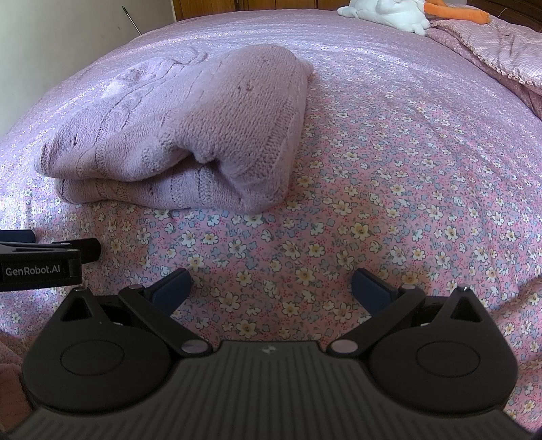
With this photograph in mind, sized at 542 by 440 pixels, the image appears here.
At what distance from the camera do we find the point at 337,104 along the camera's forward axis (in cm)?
24.7

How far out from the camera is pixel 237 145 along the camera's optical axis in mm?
122

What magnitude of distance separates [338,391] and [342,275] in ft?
0.367

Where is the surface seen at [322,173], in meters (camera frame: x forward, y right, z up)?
(0.189, 0.041, 0.029)

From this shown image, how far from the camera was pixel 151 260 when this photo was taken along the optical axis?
16.1cm

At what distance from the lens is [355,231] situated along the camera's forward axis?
0.526ft

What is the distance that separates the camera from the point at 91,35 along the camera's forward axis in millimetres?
1433

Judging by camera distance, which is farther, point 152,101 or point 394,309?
point 152,101

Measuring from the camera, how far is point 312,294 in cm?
14.4

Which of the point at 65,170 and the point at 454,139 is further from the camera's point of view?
the point at 454,139

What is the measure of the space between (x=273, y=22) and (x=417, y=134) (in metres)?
0.736

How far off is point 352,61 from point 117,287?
432mm

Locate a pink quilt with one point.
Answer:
(501, 44)

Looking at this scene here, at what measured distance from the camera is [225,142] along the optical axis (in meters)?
0.120

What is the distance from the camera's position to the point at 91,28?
1.394 m

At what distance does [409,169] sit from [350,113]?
3.41 inches

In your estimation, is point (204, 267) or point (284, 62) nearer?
point (204, 267)

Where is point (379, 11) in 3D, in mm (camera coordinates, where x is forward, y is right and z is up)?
(723, 458, 824)
